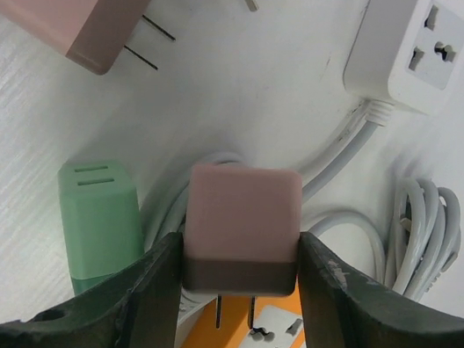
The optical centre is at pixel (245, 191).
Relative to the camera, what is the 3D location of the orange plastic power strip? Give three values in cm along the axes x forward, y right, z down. (19.6, 0.6, 7.9)
